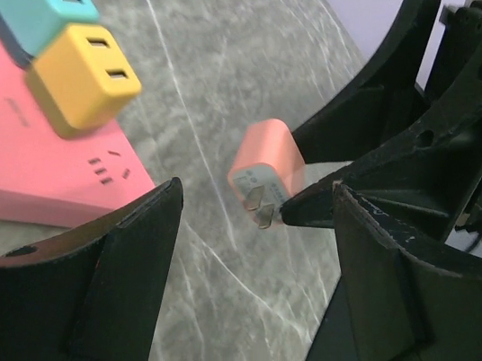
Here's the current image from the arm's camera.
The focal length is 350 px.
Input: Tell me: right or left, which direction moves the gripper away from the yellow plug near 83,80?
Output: Right
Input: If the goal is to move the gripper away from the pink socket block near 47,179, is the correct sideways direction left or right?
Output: Right
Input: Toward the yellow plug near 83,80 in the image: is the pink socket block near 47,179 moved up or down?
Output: Up
